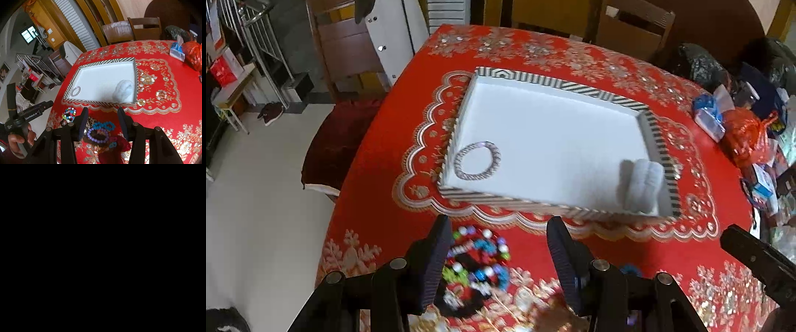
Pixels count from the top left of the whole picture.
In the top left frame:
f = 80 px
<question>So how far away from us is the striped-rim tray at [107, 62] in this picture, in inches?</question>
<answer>About 15 in.</answer>
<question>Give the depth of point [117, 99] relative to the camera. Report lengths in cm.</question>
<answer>About 25 cm.</answer>
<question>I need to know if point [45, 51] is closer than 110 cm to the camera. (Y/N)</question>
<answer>N.</answer>
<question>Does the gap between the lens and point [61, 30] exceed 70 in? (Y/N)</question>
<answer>N.</answer>
